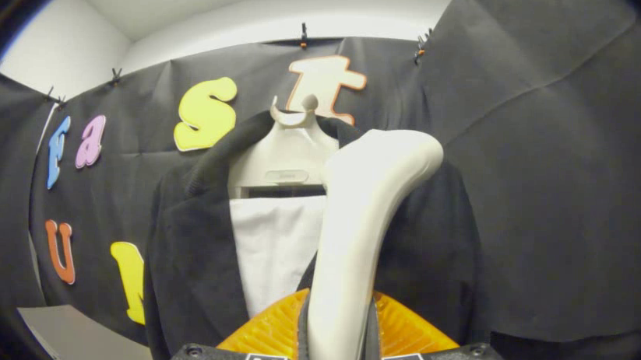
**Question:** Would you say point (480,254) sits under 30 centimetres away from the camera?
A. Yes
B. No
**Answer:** A. Yes

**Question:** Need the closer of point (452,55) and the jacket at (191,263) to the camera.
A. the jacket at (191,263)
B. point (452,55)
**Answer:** A. the jacket at (191,263)

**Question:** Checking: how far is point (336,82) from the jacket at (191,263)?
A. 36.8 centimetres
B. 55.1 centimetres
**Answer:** B. 55.1 centimetres

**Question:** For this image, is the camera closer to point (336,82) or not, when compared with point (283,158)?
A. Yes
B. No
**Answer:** B. No

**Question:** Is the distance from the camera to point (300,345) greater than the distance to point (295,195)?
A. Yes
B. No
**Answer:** B. No

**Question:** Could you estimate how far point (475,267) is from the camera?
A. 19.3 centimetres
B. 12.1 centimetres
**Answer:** A. 19.3 centimetres

